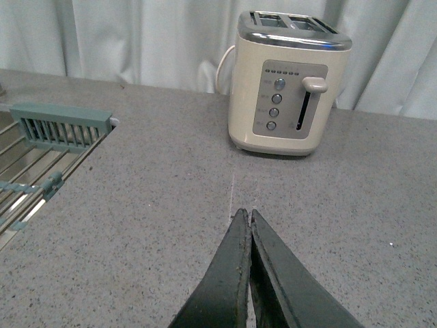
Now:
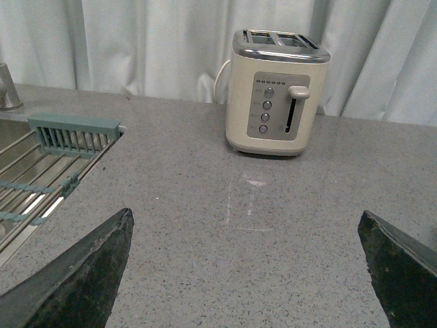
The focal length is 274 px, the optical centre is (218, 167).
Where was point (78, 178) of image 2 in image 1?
[63, 179]
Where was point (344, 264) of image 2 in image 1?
[366, 290]
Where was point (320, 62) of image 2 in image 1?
[340, 49]
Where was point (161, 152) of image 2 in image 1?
[156, 149]
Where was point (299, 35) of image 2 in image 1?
[313, 18]
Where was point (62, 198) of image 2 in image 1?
[44, 201]
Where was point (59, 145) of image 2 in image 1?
[45, 138]
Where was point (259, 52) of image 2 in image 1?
[269, 36]
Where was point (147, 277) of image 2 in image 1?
[133, 306]
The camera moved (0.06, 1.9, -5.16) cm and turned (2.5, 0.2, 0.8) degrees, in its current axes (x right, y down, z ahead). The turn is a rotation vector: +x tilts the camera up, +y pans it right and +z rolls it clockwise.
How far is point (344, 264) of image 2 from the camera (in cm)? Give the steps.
In image 1: (366, 290)
Lens distortion: small
Without the rotation = (366, 290) rotated by (-2.5, -0.2, -0.8) degrees = (370, 302)
Disparity in y = 302 − 264 = 38 px
Pixels from centre = 302 − 167 = 135 px
Depth = (focal length × move down − pixels from centre × move ahead) / disparity = (274 × 1.9 − 135 × (-5.16)) / 38 = (520.6 − (-696.6)) / 38 = 1217.2 / 38 = 32.0 cm
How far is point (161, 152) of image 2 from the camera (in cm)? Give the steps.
In image 1: (156, 149)
Lens distortion: small
Without the rotation = (156, 149) rotated by (-2.5, -0.2, -0.8) degrees = (155, 162)
Disparity in y = 162 − 152 = 10 px
Pixels from centre = 162 − 167 = -5 px
Depth = (focal length × move down − pixels from centre × move ahead) / disparity = (274 × 1.9 − (-5) × (-5.16)) / 10 = (520.6 − 25.8) / 10 = 494.8 / 10 = 49.5 cm
